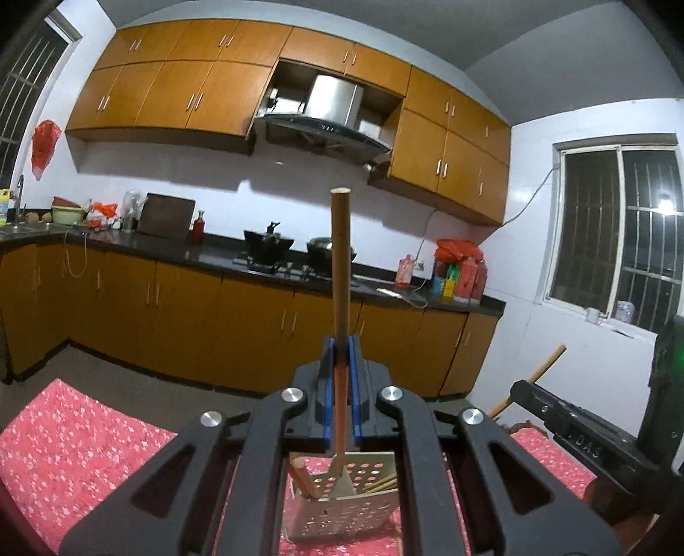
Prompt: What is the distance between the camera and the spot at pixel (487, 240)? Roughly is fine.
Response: 7 ft

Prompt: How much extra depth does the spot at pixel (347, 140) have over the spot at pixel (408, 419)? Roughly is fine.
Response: 4 ft

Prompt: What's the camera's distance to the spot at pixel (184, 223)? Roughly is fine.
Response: 5 ft

